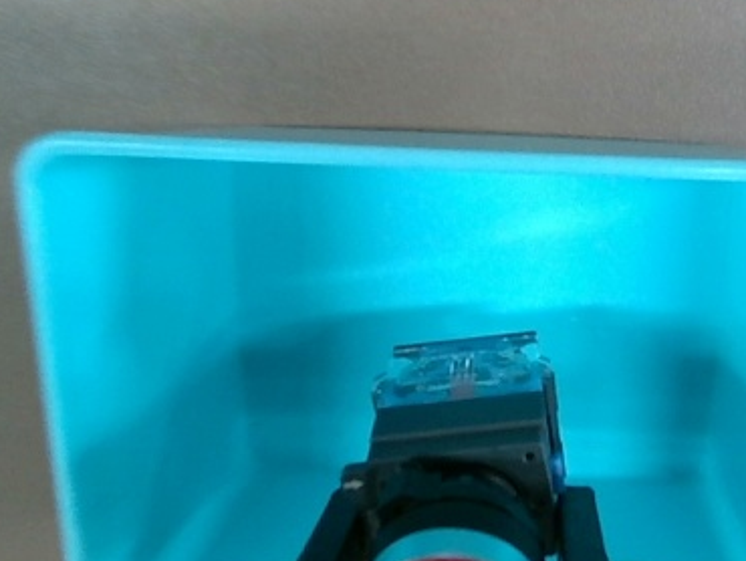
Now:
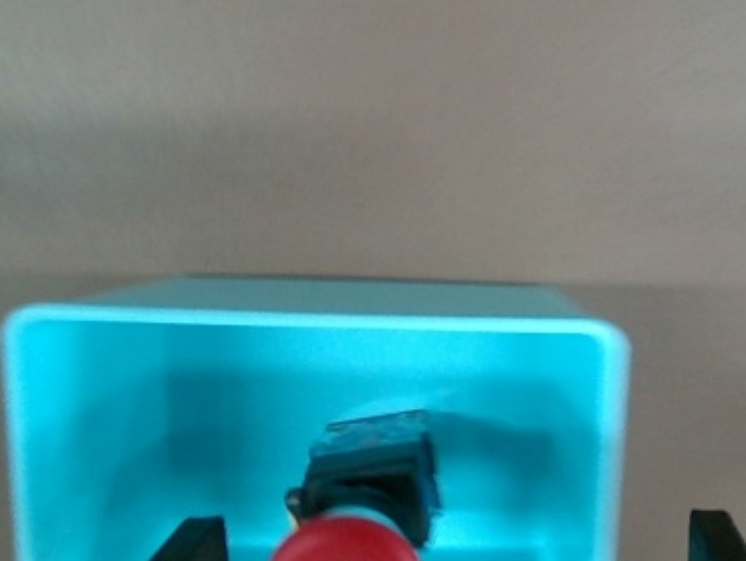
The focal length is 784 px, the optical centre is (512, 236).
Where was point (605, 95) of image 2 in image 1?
out of view
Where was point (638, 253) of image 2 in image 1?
out of view
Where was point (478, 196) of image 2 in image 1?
[640, 22]
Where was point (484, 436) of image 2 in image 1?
[632, 339]
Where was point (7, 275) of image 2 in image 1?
[29, 124]
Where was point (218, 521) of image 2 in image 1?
on the gripper
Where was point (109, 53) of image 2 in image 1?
out of view
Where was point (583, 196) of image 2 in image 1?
out of view
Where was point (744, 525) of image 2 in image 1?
out of view
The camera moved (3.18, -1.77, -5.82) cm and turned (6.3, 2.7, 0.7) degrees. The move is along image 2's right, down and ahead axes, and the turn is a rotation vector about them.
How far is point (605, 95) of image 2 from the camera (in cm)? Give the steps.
In image 1: out of view, so can't triangulate
Estimated depth ≈ 24.6 cm
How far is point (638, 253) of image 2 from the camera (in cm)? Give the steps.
In image 1: out of view, so can't triangulate
Estimated depth ≈ 25.4 cm
